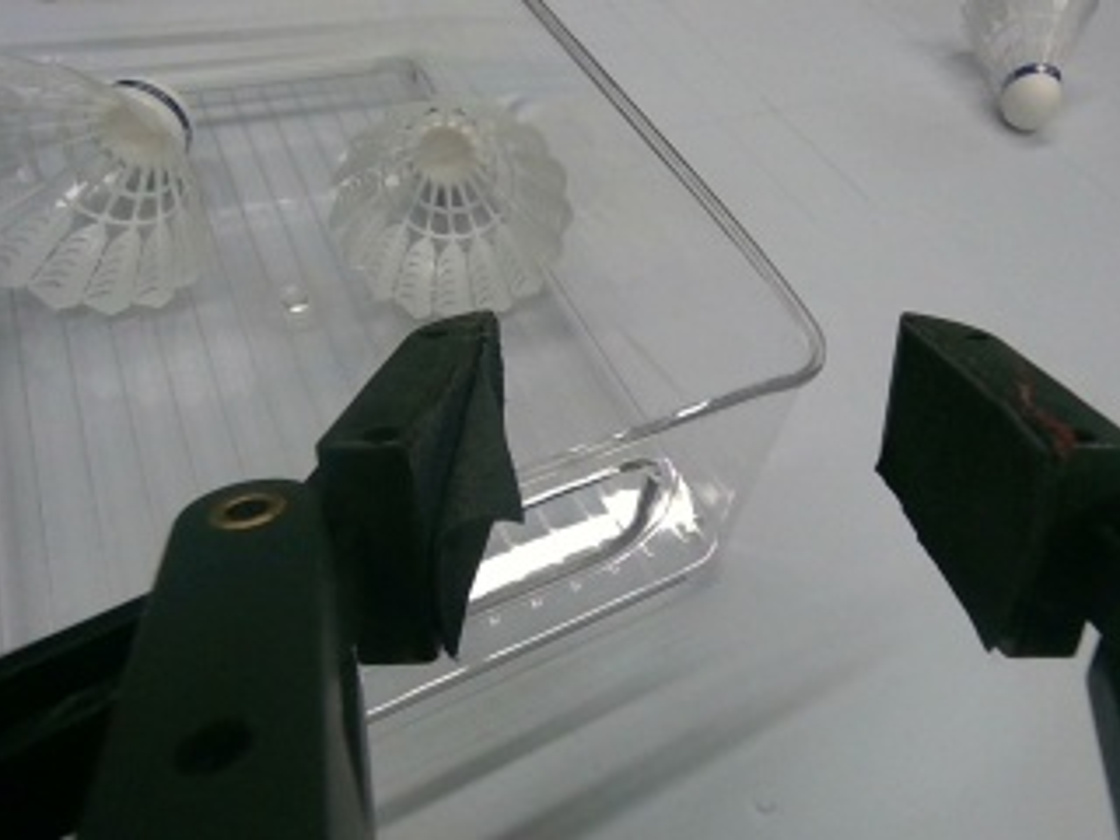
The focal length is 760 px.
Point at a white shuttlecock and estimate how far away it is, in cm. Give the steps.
Location: (57, 187)
Edges: (61, 68), (61, 306)
Span in pixels = 306 - 68 = 238 px
Physical span ≈ 6.9 cm
Distance = focal length × physical span / span in pixels = 760 × 6.9 / 238 = 22.0 cm
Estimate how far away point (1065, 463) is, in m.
0.08
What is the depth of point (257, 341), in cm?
21.2
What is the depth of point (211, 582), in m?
0.06
